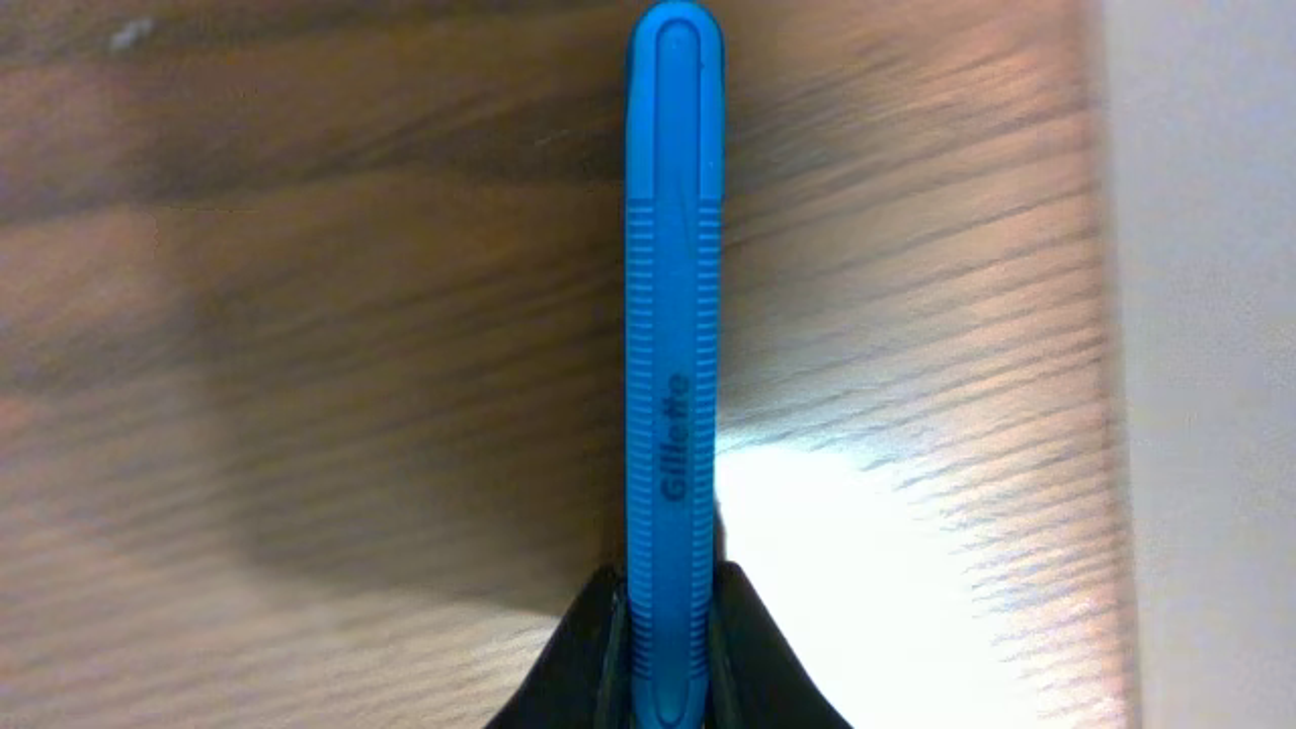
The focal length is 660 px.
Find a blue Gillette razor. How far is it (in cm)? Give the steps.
Location: (677, 47)
Edge pixels: (627, 363), (716, 365)
Size in the image = sqrt((716 - 627)^2 + (365 - 363)^2) = 89 px
Real size: about 1.0 cm
Depth = focal length * real size / size in the image = 660 * 1.0 / 89 = 7.4 cm
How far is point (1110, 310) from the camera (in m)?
0.088
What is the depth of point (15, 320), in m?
0.077
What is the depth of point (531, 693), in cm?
6.2
